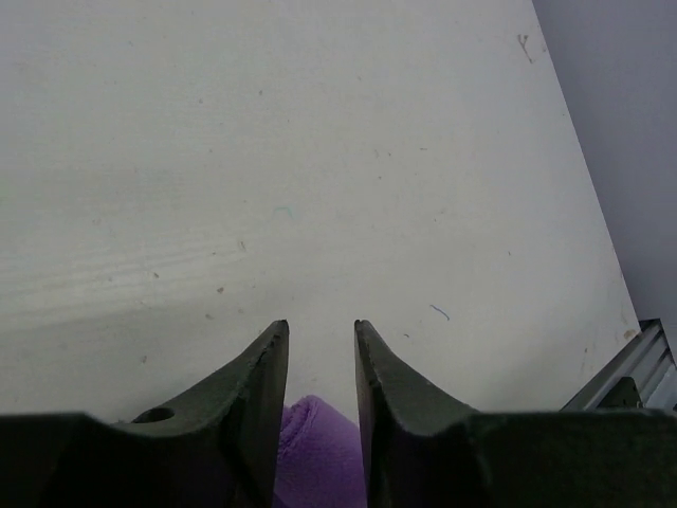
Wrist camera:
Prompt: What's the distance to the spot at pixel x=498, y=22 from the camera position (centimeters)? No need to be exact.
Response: Somewhere near 54 cm.

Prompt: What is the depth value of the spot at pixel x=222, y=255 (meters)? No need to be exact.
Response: Somewhere near 0.23 m.

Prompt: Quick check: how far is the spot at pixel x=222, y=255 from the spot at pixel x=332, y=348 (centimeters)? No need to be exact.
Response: About 9 cm apart.

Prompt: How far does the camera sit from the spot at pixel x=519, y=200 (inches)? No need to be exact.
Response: Looks like 18 in.

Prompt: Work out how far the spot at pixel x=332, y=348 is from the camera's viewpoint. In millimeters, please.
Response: 255 mm or so.

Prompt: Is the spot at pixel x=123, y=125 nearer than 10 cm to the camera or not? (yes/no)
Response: no

